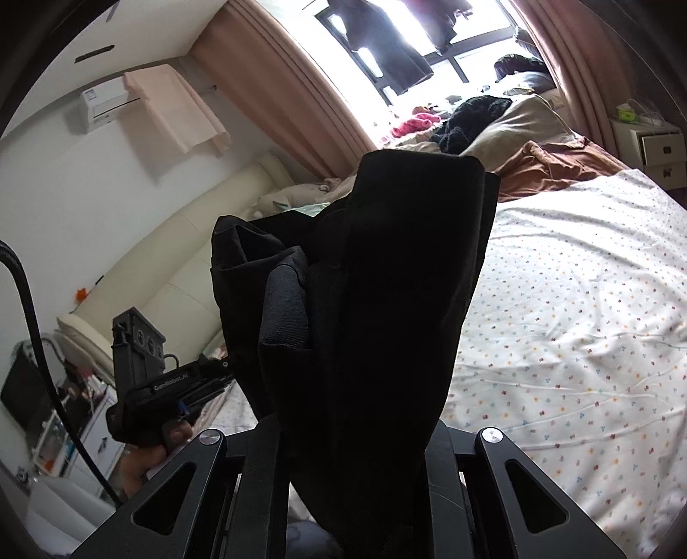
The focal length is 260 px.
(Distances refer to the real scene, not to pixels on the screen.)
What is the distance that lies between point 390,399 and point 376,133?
1.793 metres

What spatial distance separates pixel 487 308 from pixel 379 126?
5.063ft

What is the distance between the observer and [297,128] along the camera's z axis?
1.495 metres

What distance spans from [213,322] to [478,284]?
3.723ft

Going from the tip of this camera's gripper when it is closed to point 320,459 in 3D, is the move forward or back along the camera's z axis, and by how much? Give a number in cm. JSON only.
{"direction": "back", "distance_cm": 5.3}

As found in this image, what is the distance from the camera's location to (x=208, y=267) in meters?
1.222

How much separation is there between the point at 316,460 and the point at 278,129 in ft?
6.310

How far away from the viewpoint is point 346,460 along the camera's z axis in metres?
0.073

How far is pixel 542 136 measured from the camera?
2.184 feet

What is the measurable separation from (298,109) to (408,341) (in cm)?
181.3

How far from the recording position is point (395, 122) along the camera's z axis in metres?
1.552

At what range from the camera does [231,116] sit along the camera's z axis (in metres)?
1.557

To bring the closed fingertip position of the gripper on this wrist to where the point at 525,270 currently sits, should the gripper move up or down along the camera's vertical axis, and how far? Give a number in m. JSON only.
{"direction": "up", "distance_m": 0.090}

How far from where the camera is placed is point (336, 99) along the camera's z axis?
1.263 m

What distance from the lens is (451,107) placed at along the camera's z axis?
1.400 metres

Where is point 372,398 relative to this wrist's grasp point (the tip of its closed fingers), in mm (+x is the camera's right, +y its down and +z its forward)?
(6, -7, -57)

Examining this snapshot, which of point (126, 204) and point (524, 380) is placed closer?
point (524, 380)

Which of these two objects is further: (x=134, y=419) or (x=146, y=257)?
(x=146, y=257)

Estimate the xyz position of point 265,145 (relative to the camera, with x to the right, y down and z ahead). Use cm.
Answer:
(-60.6, -112.3, 169.2)

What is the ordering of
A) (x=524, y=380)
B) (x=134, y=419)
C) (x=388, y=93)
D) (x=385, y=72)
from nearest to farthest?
(x=134, y=419), (x=524, y=380), (x=385, y=72), (x=388, y=93)

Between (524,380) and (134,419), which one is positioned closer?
(134,419)

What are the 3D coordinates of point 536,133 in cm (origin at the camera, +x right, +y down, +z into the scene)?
(73.0, -62.5, 67.9)

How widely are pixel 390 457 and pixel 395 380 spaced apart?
0.083ft

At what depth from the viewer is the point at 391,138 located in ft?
4.991

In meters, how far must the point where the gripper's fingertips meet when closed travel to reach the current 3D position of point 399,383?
0.062

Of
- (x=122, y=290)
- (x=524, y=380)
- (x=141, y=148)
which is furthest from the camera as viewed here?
(x=141, y=148)

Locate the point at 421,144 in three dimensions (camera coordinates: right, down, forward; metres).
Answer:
(0.422, -0.855, 1.287)
